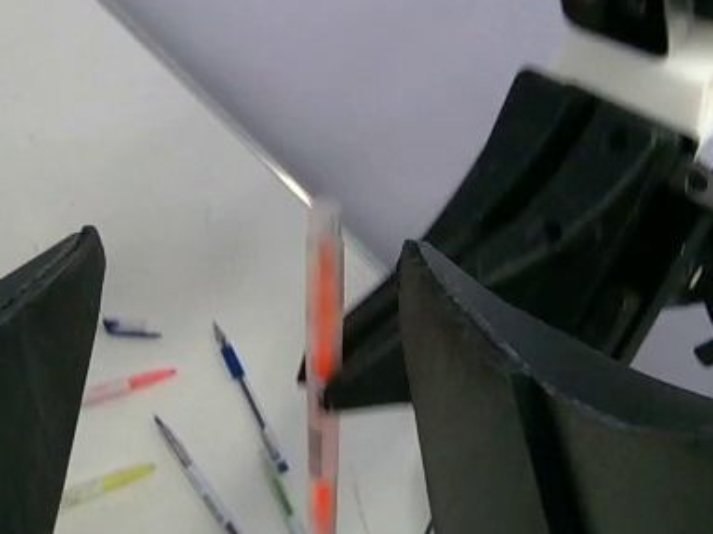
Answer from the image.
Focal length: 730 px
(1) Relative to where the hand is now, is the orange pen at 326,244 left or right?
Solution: Right.
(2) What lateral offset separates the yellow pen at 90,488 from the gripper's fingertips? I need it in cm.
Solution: Left by 12.7 cm.
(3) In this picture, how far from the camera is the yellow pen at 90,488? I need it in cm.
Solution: 50.2 cm.
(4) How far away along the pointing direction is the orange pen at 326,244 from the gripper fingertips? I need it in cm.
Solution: 1.9 cm.
